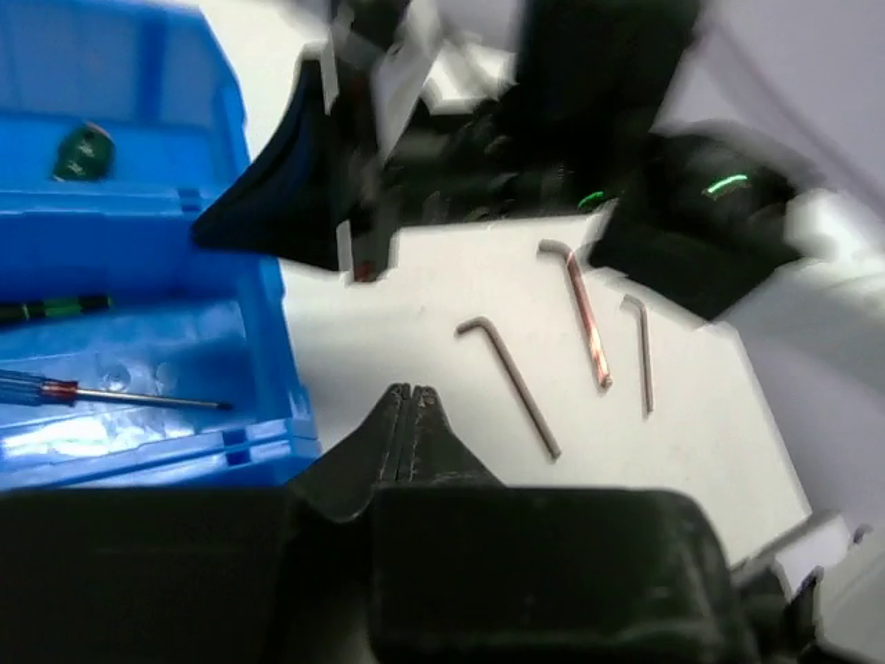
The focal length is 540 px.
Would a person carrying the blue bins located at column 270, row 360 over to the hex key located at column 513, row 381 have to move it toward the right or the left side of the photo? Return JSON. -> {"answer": "right"}
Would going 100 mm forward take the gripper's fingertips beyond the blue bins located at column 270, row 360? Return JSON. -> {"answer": false}
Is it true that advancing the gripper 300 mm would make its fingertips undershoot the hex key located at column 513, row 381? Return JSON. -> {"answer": false}
